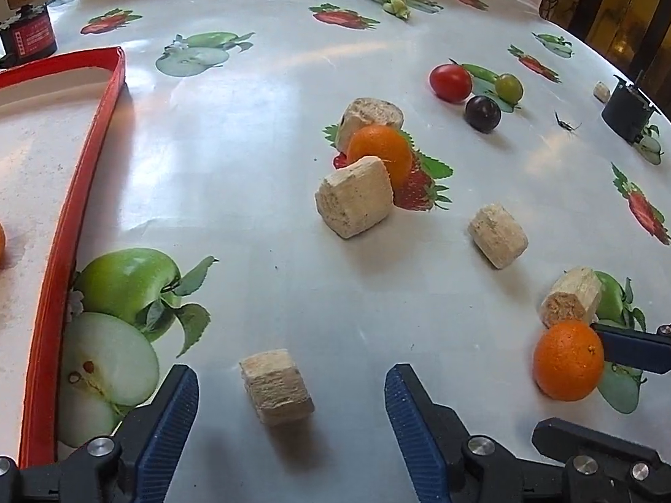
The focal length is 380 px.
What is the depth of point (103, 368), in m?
0.134
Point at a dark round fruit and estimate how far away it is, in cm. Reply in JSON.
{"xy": [481, 113], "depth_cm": 23.2}
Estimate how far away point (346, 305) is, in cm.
15.8
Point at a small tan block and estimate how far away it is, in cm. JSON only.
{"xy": [273, 381], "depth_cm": 11.6}
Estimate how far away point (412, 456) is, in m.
0.086
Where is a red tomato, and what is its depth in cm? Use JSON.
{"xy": [450, 83], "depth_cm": 24.4}
